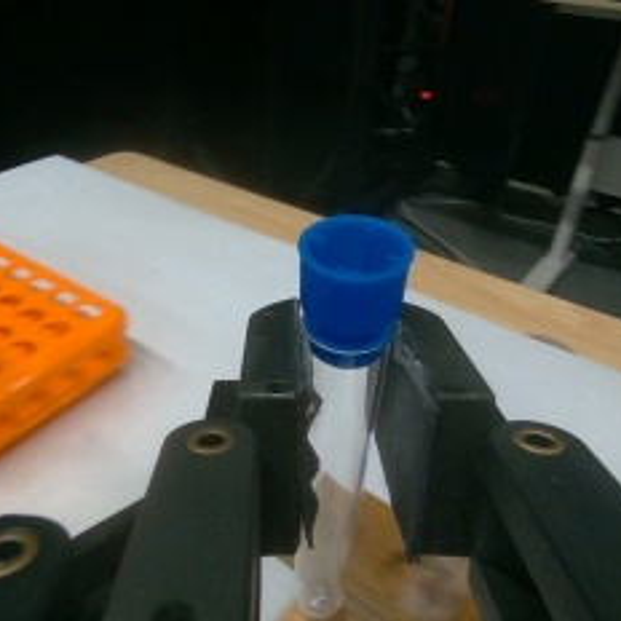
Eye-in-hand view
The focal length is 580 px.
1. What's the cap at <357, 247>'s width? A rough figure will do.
Around 13 mm.
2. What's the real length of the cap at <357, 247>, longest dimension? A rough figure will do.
Around 20 mm.
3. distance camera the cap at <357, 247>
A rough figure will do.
Around 79 mm.
